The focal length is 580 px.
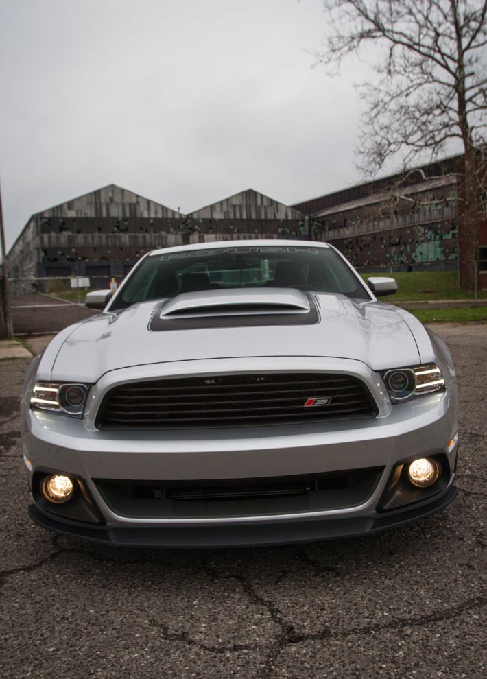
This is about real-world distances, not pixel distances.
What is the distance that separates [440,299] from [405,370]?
20.6m

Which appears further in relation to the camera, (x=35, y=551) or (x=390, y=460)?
(x=35, y=551)

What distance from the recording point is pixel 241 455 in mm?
1939

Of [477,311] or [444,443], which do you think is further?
[477,311]

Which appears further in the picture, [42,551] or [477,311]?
[477,311]

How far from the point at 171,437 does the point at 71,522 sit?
515 millimetres

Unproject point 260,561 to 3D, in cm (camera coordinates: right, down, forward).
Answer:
(7, 87, 229)

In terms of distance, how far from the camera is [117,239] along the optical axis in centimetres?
4822

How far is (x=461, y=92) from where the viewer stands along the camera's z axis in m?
21.5

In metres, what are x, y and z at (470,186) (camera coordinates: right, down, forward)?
(8.44, -5.69, 21.77)

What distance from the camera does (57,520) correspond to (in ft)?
7.09

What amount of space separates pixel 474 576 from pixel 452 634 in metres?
0.40

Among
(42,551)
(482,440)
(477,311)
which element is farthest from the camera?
(477,311)

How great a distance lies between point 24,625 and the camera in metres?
1.89

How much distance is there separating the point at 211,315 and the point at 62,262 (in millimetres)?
47781

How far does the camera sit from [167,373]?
2.06 m

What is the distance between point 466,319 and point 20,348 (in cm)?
913

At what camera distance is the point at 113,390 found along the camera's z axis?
2107mm

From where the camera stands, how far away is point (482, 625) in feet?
5.82

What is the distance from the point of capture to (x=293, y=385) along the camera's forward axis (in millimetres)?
2074

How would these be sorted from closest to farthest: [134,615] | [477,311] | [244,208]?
[134,615]
[477,311]
[244,208]

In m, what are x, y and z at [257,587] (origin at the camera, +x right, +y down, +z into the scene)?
(0.05, 0.89, 2.09)

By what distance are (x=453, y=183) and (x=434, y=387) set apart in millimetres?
36092
